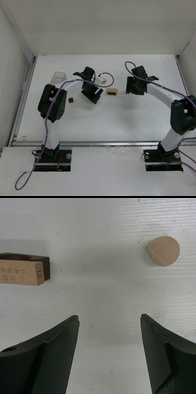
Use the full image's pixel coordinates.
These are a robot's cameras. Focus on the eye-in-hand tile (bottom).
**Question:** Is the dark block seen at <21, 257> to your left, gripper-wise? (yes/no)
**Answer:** yes

